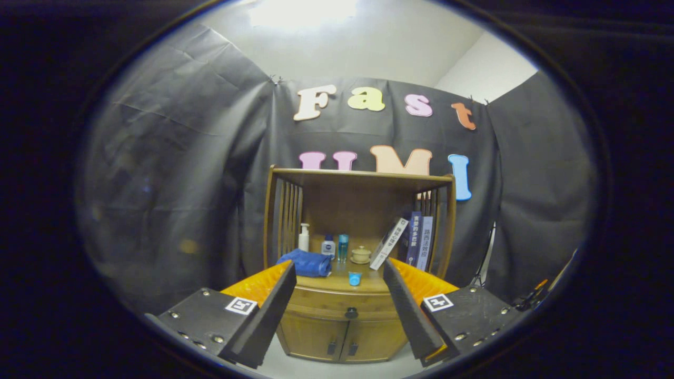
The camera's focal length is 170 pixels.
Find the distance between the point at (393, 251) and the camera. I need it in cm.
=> Close to 74.7 cm.
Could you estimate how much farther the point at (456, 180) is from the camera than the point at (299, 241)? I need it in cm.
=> It's 12.8 cm deeper.
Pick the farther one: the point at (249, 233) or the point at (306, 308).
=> The farther one is the point at (249, 233).
